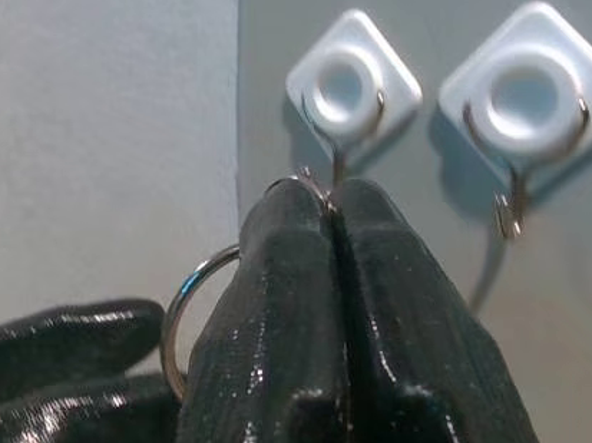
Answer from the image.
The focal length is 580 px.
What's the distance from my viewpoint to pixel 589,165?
146 mm.
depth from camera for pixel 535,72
146 mm.
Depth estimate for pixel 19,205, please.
351 mm.
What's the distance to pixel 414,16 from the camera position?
170 mm.
